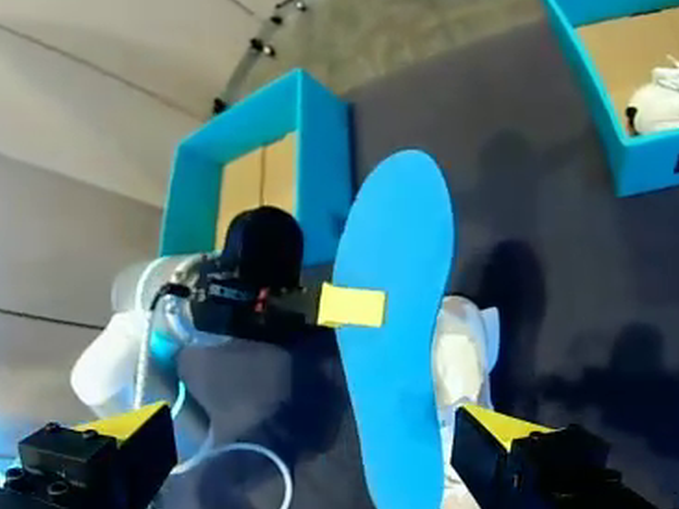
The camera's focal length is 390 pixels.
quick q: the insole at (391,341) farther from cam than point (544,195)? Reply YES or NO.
NO.
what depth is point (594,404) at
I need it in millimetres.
Around 369mm.
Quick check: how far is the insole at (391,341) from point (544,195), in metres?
Just about 0.361m.
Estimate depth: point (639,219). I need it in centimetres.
It's about 38.3cm away.
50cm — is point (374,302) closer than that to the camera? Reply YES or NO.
YES.
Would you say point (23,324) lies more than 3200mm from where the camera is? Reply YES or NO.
NO.
